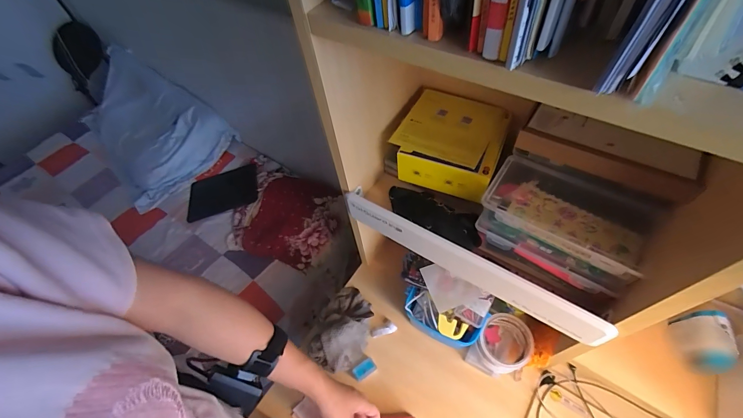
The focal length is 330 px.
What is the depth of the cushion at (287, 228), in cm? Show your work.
Endpoints: (234, 220), (341, 220)
True size: about 34.2 cm
Size in the image = 341 - 234 = 107 px
Distance from the camera = focal length * true size / size in the image = 330 * 34.2 / 107 = 105.5 cm
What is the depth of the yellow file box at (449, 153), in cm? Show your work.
Endpoints: (394, 131), (498, 162)
True size: about 17.1 cm
Size in the image = sqrt((498 - 394)^2 + (162 - 131)^2) = 109 px
Distance from the camera = focal length * true size / size in the image = 330 * 17.1 / 109 = 51.8 cm
